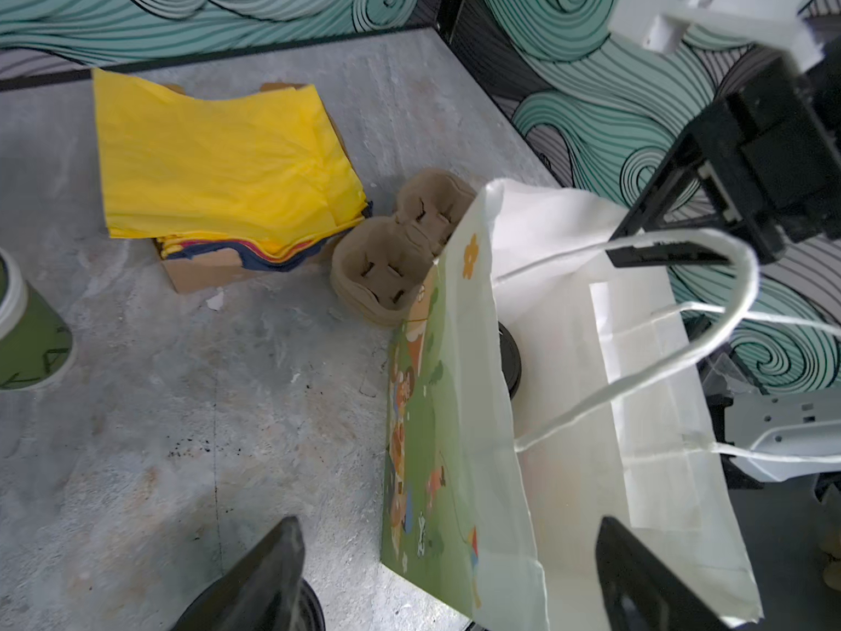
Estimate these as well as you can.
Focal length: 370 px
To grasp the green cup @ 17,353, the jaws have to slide left.
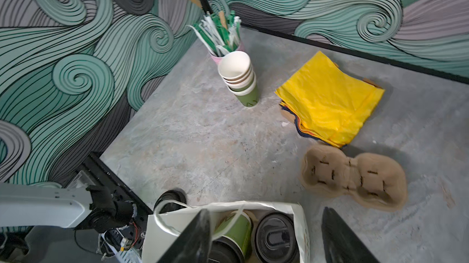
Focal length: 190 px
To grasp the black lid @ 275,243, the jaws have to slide right.
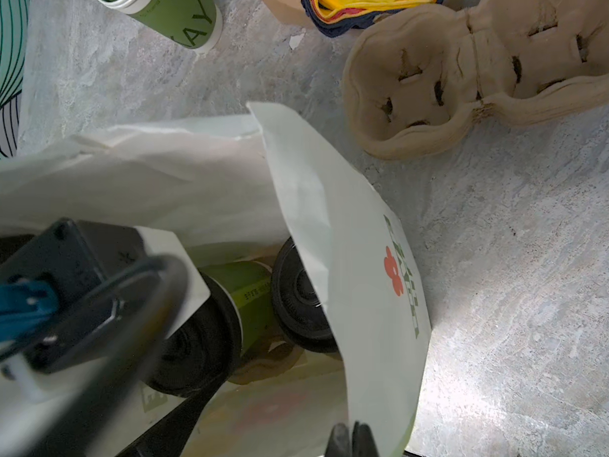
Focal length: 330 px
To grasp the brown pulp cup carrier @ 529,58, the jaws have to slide right.
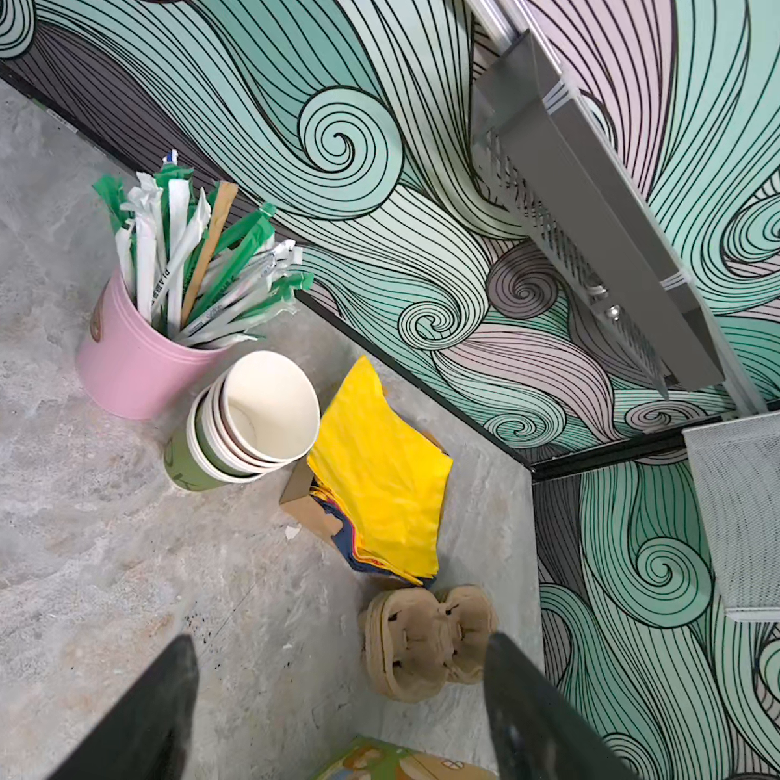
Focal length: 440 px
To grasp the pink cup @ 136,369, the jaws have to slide left.
